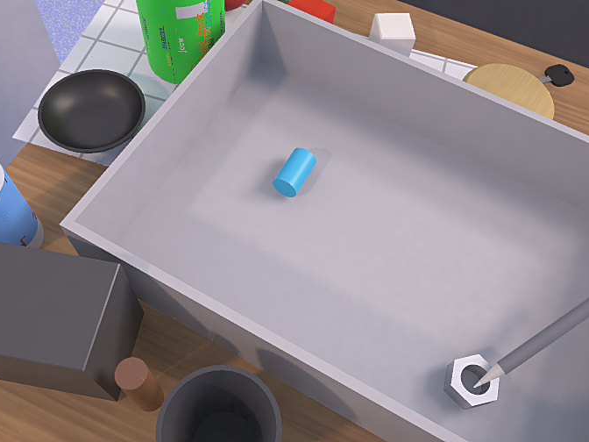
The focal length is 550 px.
The range from the camera to the nut near (457, 388) is 15.0 in.
Comparing pixel (454, 264) with the cube near (393, 32), the object at greater depth is the cube near (393, 32).
The z-distance from the camera to the key near (557, 75) is 21.7 in.
Relative to the camera, the cylinder near (294, 172) sits at a depth of 17.7 in.
From the viewpoint of this photo, pixel (261, 17) is 19.1 in away.
Seen from the camera, pixel (324, 136) lies at a depth of 19.5 in.
Comparing how far pixel (287, 83) and pixel (205, 70) are from the camera, the nearer is pixel (205, 70).
